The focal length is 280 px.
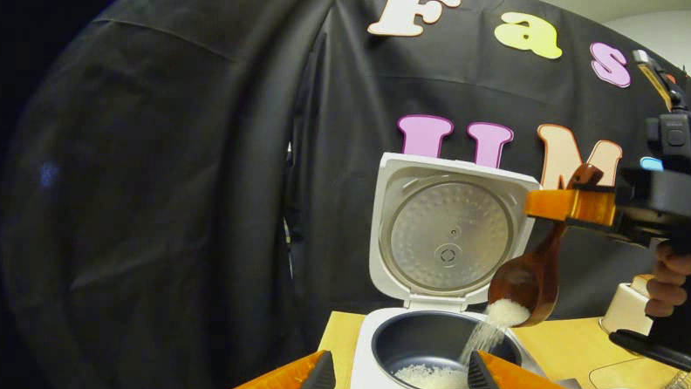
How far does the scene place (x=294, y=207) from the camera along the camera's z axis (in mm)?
717

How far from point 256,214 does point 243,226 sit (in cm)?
4.3

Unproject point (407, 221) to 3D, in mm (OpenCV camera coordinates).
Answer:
(83, 40, 365)

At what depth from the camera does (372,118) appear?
73.1 cm

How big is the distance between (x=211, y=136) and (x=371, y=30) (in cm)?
61.4

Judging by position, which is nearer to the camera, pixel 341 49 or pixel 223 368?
pixel 223 368

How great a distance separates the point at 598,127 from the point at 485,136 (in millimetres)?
390

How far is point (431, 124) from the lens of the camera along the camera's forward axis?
69.7 centimetres

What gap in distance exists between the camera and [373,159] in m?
0.728

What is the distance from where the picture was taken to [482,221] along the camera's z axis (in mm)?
345

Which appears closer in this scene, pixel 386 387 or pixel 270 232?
pixel 386 387

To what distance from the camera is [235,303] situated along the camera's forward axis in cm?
56.2

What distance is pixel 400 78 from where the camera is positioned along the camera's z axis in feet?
2.345

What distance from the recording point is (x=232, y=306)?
553mm

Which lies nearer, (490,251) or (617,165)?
(490,251)

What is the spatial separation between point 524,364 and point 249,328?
0.599 metres

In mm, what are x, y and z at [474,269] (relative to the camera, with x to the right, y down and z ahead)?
(190, 124, 368)
